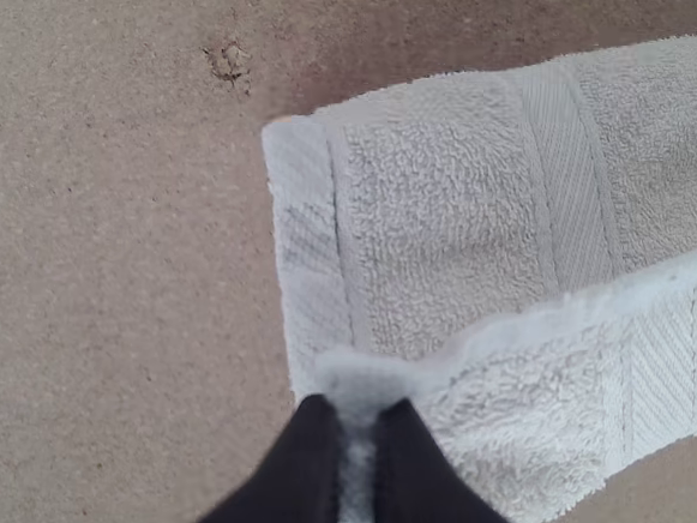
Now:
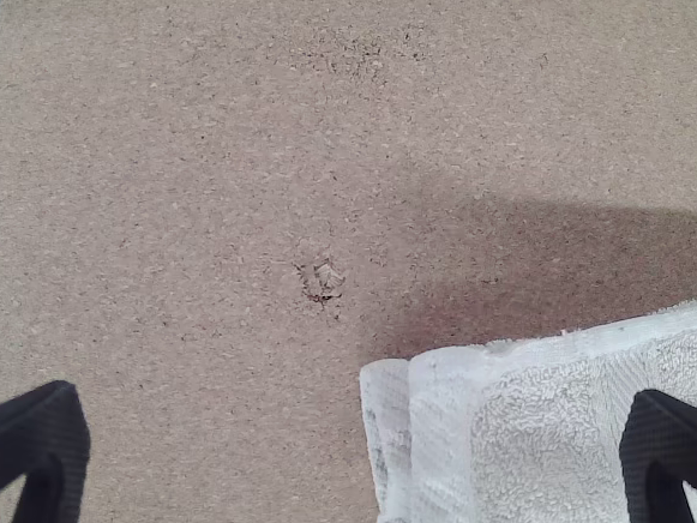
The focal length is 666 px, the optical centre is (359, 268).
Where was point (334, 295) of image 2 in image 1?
[242, 72]
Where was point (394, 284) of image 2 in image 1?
[299, 55]
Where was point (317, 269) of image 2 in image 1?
[225, 51]
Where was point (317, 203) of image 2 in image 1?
out of view
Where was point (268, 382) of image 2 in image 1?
[185, 164]
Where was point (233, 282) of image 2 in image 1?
[147, 75]
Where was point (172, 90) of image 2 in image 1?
out of view
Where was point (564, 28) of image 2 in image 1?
out of view
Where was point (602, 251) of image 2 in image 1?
[517, 11]
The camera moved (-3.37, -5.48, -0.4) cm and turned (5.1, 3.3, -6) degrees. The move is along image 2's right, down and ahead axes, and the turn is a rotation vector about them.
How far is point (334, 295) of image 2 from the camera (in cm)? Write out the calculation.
Match in image 1: (242, 72)
Lens distortion: too large to triangulate
Estimated depth ≈ 19.9 cm
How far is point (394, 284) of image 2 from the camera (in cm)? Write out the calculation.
Match in image 1: (299, 55)
Lens distortion: too large to triangulate
Estimated depth ≈ 20.0 cm
